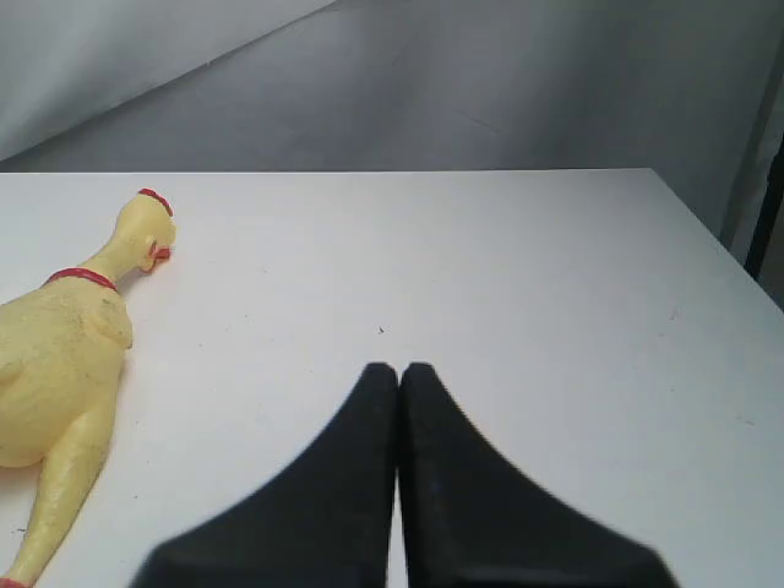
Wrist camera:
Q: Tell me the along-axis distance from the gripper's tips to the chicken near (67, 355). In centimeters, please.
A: about 19.1 centimeters
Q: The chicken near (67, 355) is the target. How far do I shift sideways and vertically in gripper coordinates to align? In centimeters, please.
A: left: 17.2 centimeters / down: 8.4 centimeters
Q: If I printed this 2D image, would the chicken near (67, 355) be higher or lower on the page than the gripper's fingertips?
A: higher
